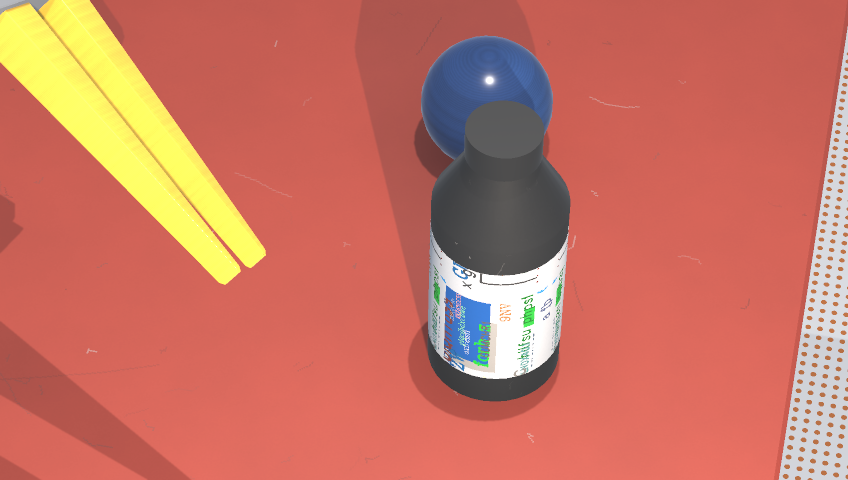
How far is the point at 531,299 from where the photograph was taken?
3.849ft

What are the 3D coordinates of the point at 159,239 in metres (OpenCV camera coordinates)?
(-0.112, 0.000, 1.272)

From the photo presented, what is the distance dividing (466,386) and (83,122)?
22.5 centimetres

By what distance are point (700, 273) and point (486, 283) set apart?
137 millimetres

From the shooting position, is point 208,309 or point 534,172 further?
point 208,309

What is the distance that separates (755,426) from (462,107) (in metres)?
0.183

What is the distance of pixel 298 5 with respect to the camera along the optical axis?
4.477 ft

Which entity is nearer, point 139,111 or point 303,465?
point 139,111

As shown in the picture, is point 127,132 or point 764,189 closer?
point 127,132

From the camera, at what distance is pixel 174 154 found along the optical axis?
1103mm

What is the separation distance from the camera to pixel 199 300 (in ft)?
4.101

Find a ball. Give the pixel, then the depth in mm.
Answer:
[478,84], 1260 mm

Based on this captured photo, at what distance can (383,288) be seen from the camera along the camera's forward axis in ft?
4.120

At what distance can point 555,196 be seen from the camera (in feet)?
3.784

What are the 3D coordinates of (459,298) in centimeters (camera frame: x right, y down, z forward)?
(1.4, 2.3, 117.6)

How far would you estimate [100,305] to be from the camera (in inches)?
49.11

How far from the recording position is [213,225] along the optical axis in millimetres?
1104

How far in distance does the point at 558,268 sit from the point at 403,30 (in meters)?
0.219
